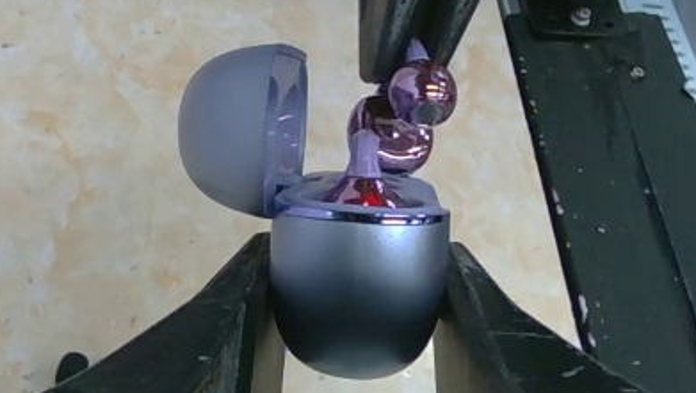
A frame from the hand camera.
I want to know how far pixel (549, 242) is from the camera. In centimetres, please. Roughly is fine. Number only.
42

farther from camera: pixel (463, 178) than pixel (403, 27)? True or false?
True

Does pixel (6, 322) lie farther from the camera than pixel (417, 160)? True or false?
True

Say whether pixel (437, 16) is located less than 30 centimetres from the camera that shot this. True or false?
True

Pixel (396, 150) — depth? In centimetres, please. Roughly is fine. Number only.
14

